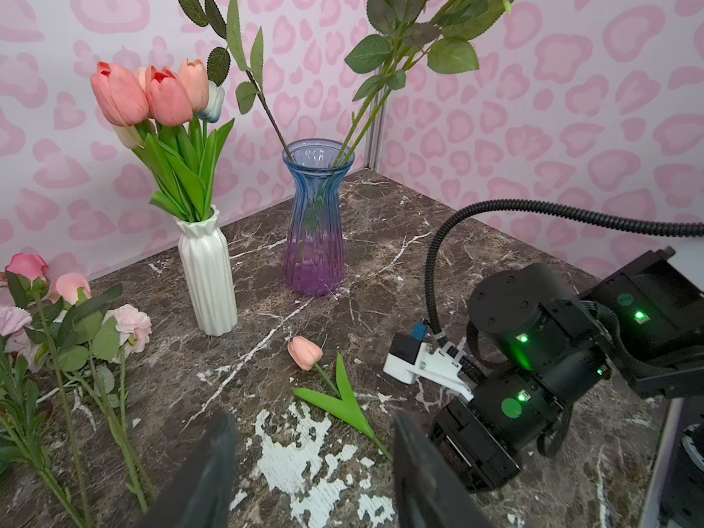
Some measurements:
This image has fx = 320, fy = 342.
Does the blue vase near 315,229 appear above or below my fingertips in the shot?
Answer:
Above
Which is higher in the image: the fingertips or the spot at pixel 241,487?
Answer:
The fingertips
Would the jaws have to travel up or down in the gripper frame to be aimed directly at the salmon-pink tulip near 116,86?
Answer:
Up
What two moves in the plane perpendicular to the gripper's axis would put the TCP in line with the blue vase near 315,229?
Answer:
0.4 cm to the right; 11.0 cm down
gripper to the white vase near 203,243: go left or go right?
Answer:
Left
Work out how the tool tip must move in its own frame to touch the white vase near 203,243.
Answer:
13.2 cm to the left; 8.7 cm down; 28.8 cm forward
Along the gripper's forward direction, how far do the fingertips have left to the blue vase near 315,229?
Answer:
37.9 cm
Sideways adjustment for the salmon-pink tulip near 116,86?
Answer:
15.4 cm to the left
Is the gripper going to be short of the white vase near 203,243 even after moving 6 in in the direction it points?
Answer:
Yes
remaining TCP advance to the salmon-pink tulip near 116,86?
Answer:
21.7 cm
